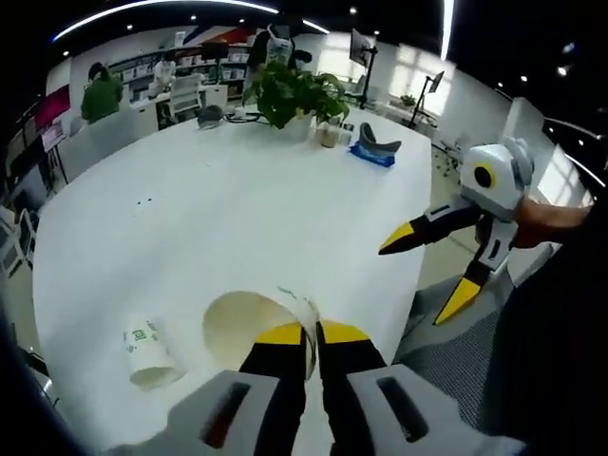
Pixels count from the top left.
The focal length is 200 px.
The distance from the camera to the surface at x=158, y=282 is 254 millimeters.
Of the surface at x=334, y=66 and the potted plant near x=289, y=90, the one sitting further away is the surface at x=334, y=66.
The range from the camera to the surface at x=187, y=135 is 680 millimeters.
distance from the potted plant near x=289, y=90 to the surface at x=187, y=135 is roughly 478 millimeters
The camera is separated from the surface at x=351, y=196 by 507 millimeters.
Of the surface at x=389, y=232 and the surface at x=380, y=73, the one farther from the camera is the surface at x=380, y=73.
